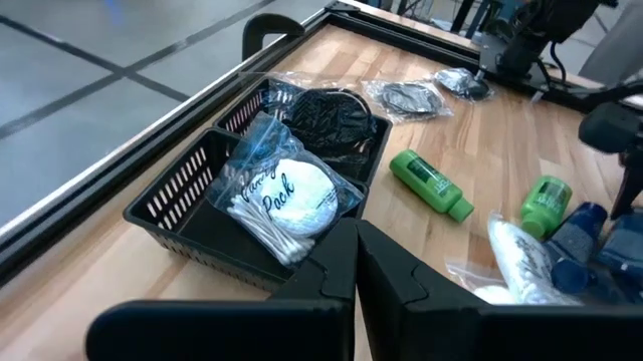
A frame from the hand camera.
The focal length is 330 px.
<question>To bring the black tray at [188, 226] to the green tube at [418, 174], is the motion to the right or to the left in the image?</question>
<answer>Right</answer>
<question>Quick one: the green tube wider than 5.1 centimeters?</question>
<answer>Nope</answer>
